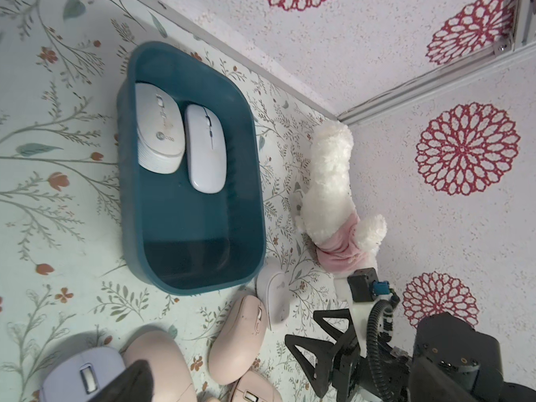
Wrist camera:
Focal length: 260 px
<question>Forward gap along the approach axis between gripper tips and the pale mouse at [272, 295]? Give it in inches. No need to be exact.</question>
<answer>10 in or so.</answer>
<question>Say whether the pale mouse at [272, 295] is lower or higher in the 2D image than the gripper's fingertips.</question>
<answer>The pale mouse at [272, 295] is higher in the 2D image.</answer>
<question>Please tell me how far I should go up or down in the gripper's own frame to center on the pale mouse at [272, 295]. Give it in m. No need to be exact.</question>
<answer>Go 0.19 m down.</answer>
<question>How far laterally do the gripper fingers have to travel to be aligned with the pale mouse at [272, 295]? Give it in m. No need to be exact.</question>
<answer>0.02 m to the left, more or less.</answer>
